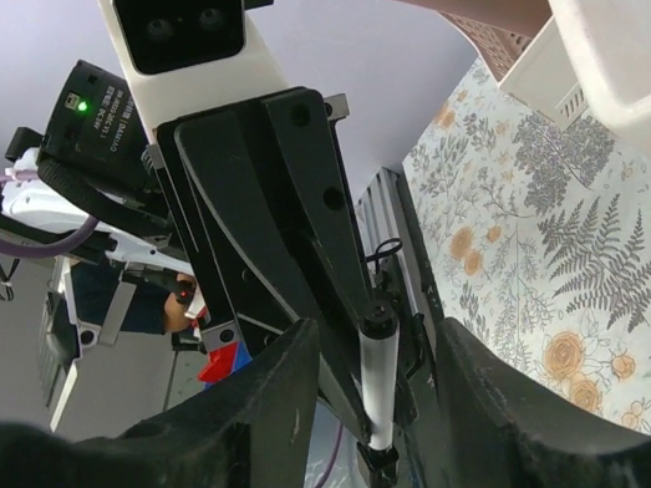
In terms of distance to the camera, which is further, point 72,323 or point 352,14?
point 72,323

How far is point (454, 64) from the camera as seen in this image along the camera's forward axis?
779mm

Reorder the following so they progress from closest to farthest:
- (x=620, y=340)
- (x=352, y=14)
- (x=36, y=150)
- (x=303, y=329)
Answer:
(x=303, y=329) < (x=620, y=340) < (x=36, y=150) < (x=352, y=14)

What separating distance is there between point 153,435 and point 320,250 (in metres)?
0.120

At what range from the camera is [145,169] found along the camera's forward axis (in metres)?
0.269

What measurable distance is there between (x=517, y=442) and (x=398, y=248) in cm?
67.2

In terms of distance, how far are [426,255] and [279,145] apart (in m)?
0.497

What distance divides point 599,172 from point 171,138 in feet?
1.272

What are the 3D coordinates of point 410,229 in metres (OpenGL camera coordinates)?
(0.118, 0.020, -0.735)

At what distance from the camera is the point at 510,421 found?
0.236ft

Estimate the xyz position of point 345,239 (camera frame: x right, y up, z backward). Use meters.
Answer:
(0.008, 0.001, -0.191)

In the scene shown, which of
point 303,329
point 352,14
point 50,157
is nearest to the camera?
point 303,329

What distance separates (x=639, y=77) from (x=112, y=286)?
969 mm

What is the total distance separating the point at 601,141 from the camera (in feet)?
1.506

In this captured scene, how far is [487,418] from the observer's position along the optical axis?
74 millimetres

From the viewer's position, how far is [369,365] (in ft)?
0.455

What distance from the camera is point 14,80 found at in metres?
0.793

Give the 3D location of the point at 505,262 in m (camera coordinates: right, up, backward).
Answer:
(0.181, -0.018, -0.524)

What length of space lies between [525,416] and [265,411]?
0.039 metres

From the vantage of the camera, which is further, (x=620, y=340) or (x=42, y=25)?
(x=42, y=25)

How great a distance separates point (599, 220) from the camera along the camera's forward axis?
430 millimetres

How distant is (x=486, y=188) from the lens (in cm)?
60.0

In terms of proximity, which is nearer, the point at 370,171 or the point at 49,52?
the point at 49,52
